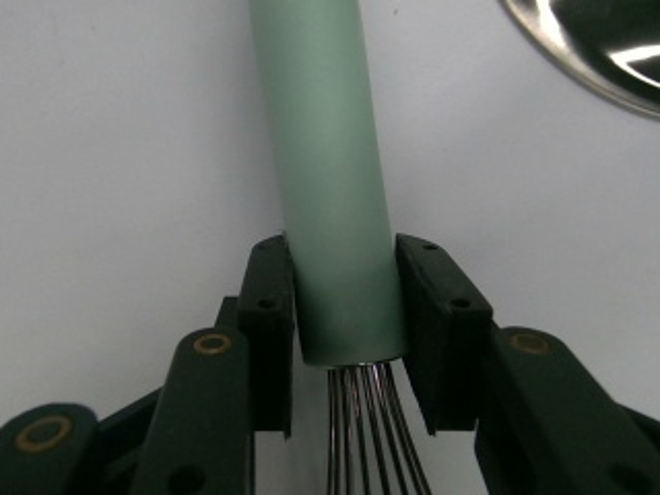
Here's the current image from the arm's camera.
Estimate the camera's range to the spot at pixel (155, 110). -> The distance from the camera to the spot at pixel (155, 110) comes out to 12.3 cm.
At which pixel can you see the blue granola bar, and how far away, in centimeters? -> I don't see any blue granola bar in this image.
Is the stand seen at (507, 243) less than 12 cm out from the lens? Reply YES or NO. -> I don't see any stand in this image.
